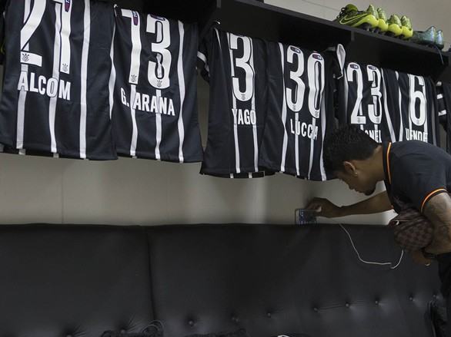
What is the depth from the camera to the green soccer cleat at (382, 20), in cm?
294.3
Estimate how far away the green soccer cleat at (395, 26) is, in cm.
300.0
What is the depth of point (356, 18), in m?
2.885
